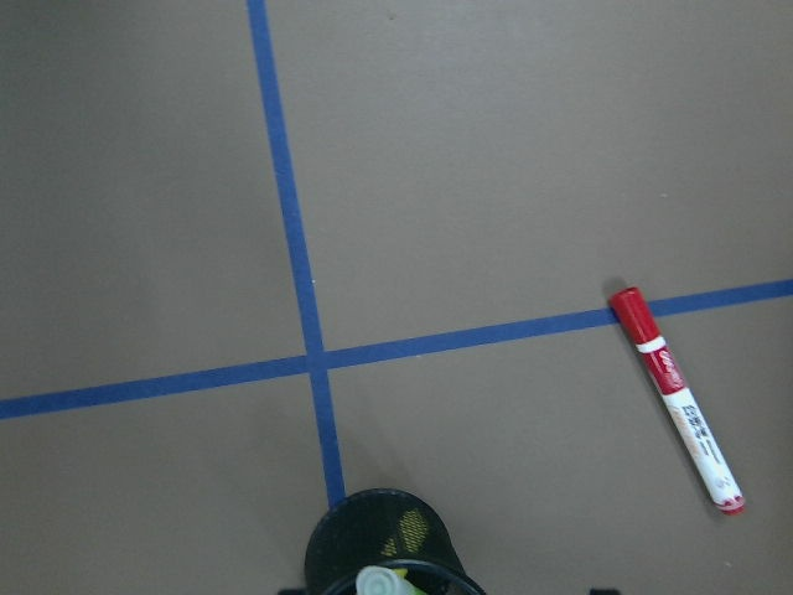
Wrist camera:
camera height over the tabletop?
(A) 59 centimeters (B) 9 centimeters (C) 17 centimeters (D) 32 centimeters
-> (D)
